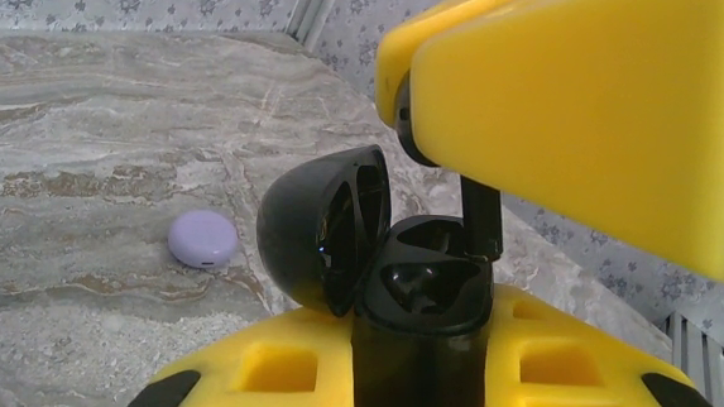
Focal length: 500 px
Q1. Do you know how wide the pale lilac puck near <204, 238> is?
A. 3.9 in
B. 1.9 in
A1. B

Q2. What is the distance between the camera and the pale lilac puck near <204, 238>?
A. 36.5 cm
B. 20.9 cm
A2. A

